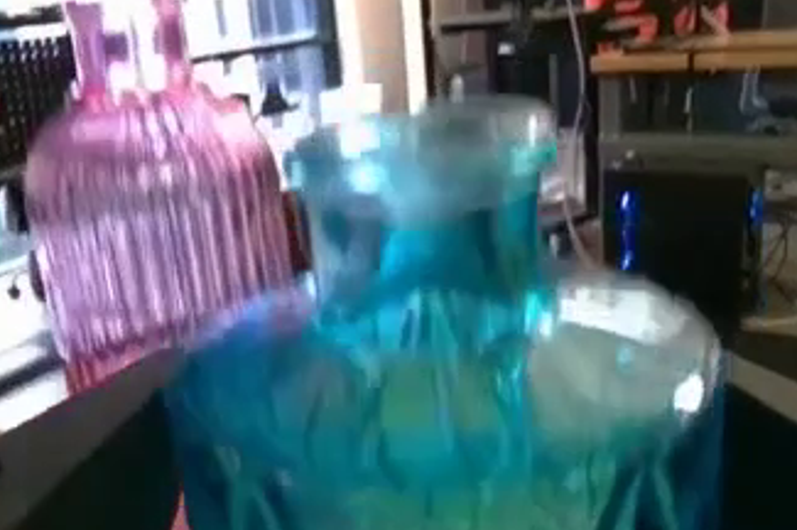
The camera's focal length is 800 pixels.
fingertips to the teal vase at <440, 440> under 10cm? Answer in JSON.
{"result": true}

